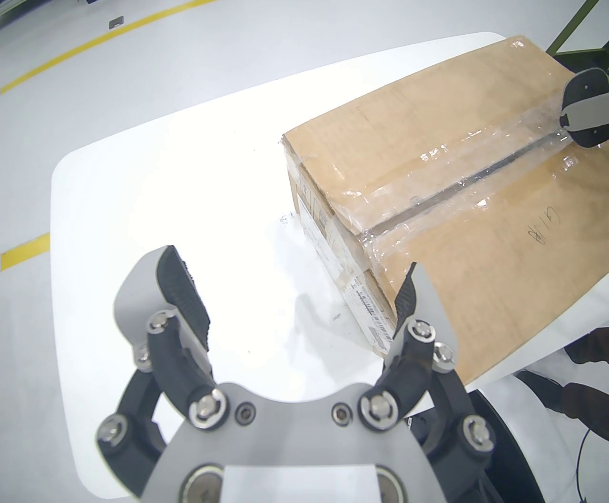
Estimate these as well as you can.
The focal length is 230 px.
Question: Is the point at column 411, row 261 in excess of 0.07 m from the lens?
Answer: Yes

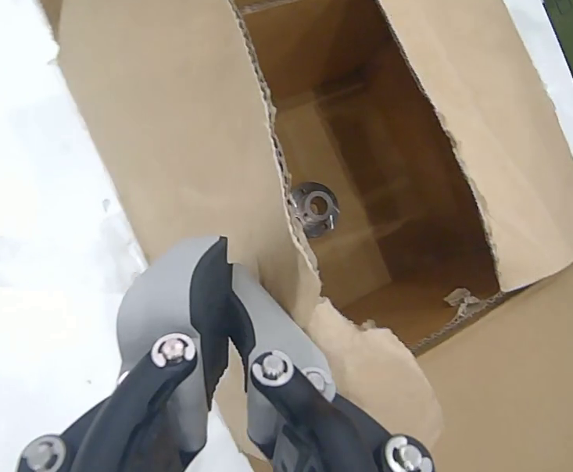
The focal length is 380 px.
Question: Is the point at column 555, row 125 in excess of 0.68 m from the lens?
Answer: No

